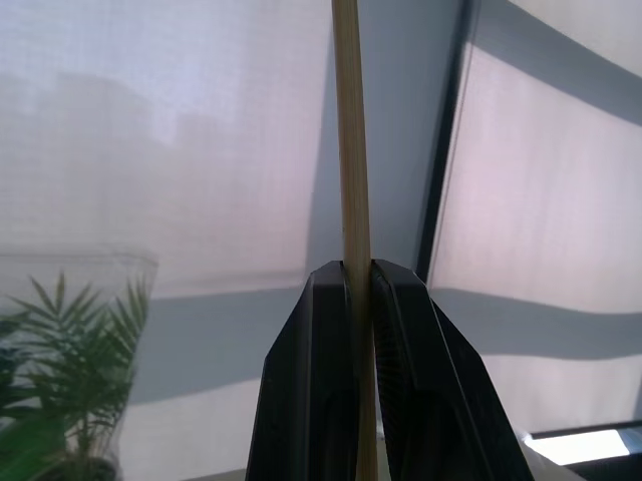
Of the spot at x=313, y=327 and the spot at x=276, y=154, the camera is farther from the spot at x=276, y=154.
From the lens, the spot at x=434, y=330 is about seven centimetres away.
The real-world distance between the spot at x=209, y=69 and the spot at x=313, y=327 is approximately forty-five centimetres.
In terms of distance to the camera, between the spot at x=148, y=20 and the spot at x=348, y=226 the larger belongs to the spot at x=148, y=20.
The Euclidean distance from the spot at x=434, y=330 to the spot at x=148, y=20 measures forty-seven centimetres.
